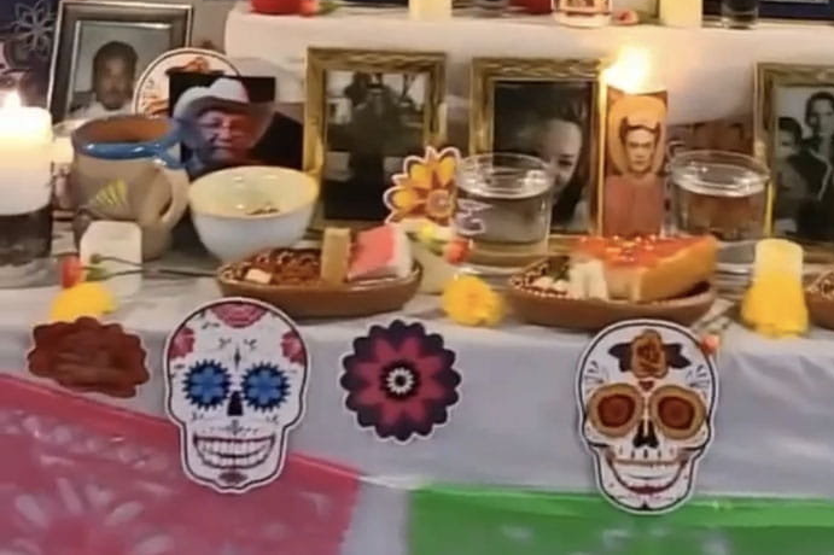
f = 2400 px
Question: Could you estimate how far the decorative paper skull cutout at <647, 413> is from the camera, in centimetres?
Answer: 215.1 centimetres

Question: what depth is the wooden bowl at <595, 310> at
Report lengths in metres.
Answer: 2.169 metres

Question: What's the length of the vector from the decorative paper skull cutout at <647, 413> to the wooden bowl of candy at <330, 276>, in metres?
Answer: 0.316 metres

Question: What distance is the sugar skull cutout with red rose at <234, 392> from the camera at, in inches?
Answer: 85.6 inches

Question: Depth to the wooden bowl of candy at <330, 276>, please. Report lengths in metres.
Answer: 2.212 metres

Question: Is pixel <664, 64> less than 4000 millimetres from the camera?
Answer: Yes

